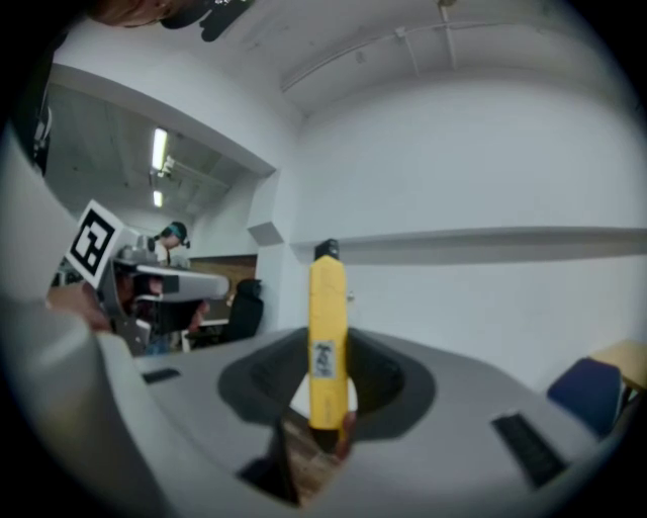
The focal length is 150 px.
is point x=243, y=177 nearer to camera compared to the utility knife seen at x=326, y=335 No.
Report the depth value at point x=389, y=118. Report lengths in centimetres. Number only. 84.3
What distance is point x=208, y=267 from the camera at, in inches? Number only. 110.8
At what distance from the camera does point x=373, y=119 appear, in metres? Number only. 0.922
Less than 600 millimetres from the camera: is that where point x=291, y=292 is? No.
